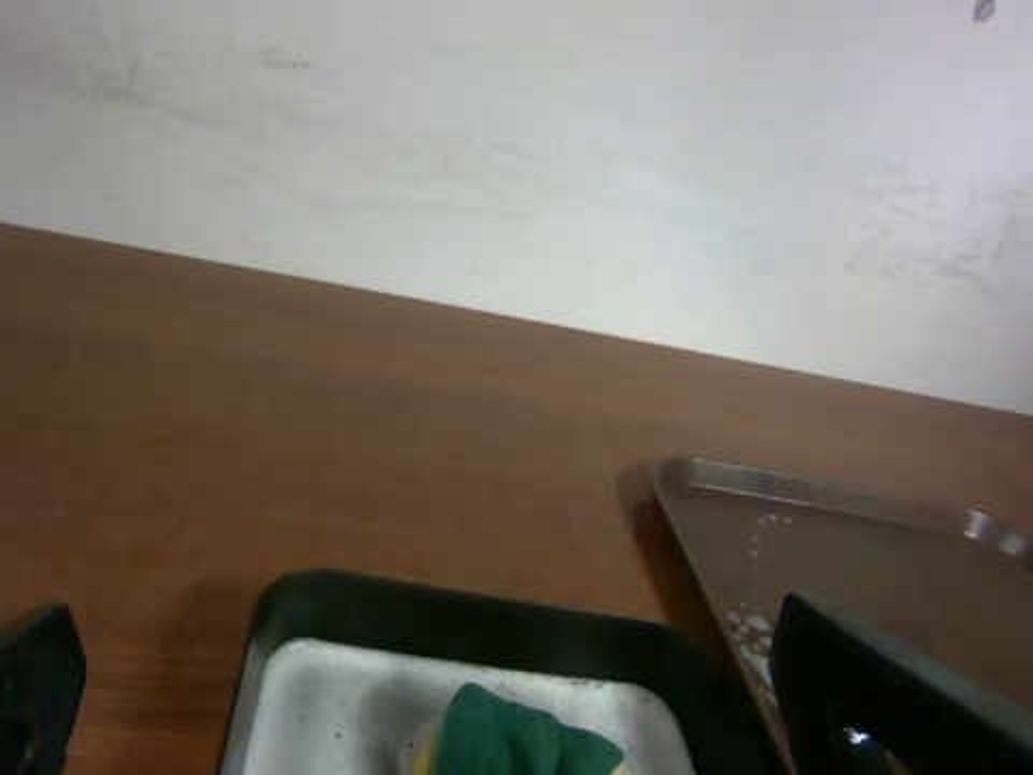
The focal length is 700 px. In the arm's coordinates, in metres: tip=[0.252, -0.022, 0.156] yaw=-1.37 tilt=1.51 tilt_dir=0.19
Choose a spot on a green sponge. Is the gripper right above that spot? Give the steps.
Green sponge: at (504, 739)
Where the gripper would land: below the image
Offset right in the image ≈ 0.057 m
Offset up in the image ≈ 0.079 m
Image right, in the arm's axes = (cos(yaw), sin(yaw)) = (cos(-1.37), sin(-1.37)) = (0.199, -0.980)
Image up, in the arm's axes = (-sin(yaw), cos(yaw)) = (0.980, 0.199)
Move = offset right × image right + offset up × image up = 0.057 × (0.199, -0.980) + 0.079 × (0.980, 0.199) = (0.089, -0.040) m
Target = tip + move = (0.252, -0.022) + (0.089, -0.040) = (0.341, -0.062) m
Distance to move = √(0.089² + (-0.040)²) = 0.098 m
Lined up (within 0.02 m)? 0.098 ≥ 0.02, so no
